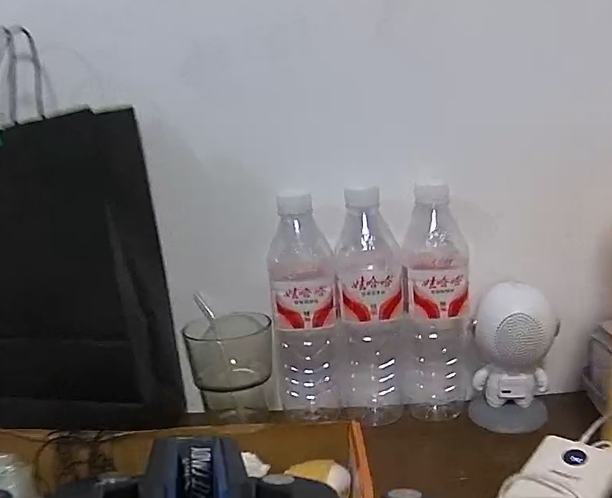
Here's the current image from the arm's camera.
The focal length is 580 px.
Of the point at (x=96, y=289) and the point at (x=527, y=233), the one farther from the camera is the point at (x=527, y=233).
The distance from the camera to the point at (x=589, y=168) is 21.2 inches.
The camera's distance to the point at (x=262, y=92) comes out to 21.4 inches.
The z-distance from the camera to the point at (x=372, y=324) is 20.8 inches.
The z-distance from the camera to the point at (x=184, y=75) is 21.4 inches.
The distance of the point at (x=527, y=233) from the point at (x=589, y=168) is about 3.7 inches.
The point at (x=262, y=92) lies at a distance from the point at (x=549, y=136) of about 11.1 inches.
